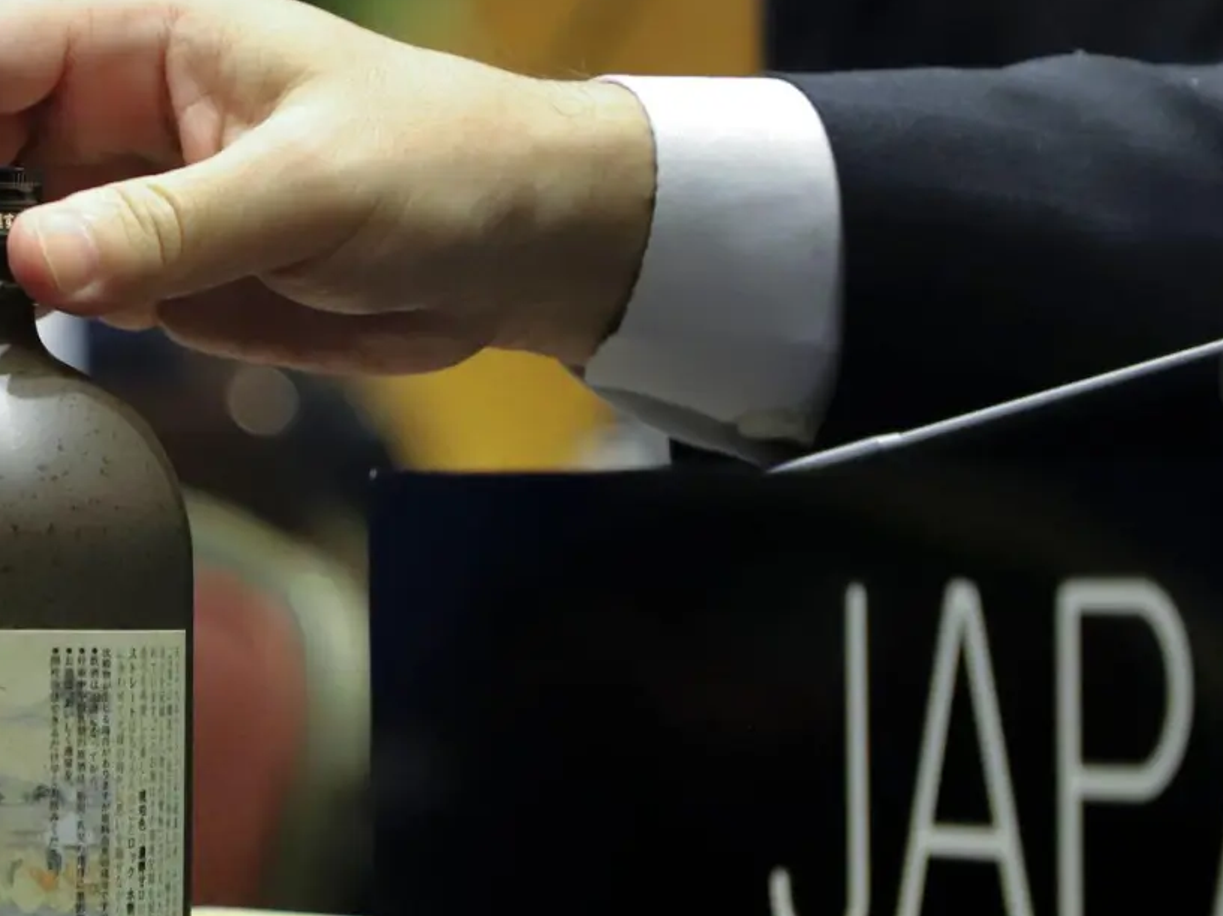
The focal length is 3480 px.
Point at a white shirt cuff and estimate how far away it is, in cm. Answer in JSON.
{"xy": [734, 268], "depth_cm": 67.7}
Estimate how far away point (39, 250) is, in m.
0.529
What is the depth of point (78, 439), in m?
0.516
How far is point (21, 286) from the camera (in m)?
0.534
